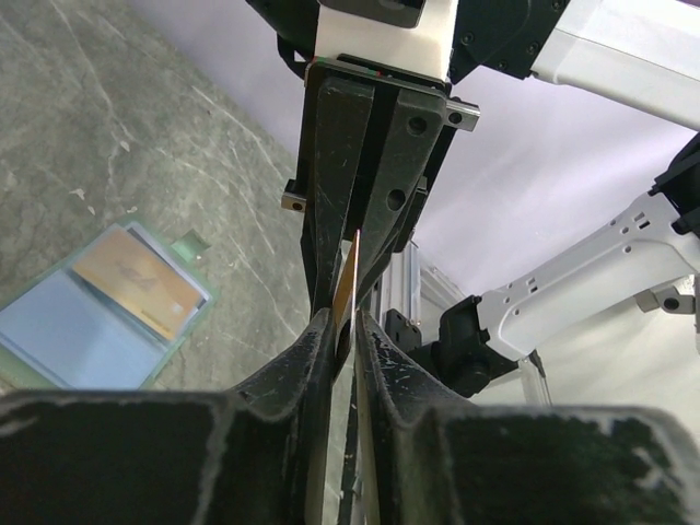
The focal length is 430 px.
Check: the spot at (183, 247) nearer than 200 mm to camera?
A. No B. Yes

A. No

Which is nearest the camera out of the spot at (504, 54) and the spot at (434, 126)?
A. the spot at (434, 126) B. the spot at (504, 54)

A. the spot at (434, 126)

How much distance lies between the spot at (434, 126) and the spot at (504, 54), point to point?
A. 193 mm B. 101 mm

B. 101 mm

the depth at the spot at (457, 291)?
A. 808 mm B. 473 mm

A. 808 mm

what is the distance from camera to the spot at (419, 196) minus the distance to the spot at (319, 80)
A. 22 mm B. 43 mm C. 11 mm D. 84 mm

B. 43 mm

